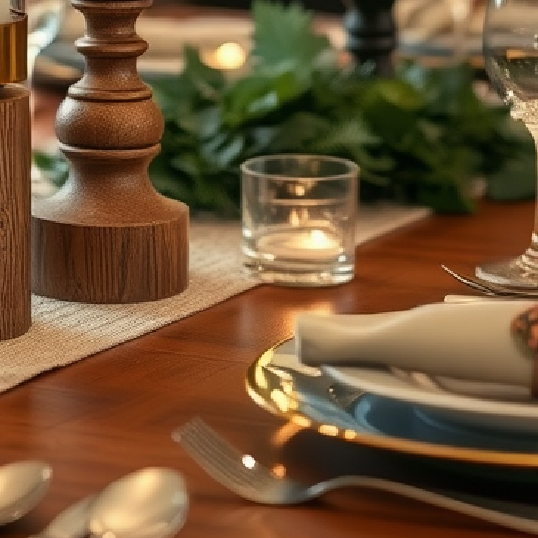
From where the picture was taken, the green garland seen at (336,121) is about 2.05 m away.
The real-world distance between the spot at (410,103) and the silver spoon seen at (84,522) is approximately 0.67 m.
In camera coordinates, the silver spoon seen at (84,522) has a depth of 1.47 m.
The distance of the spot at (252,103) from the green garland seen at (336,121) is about 0.05 m.
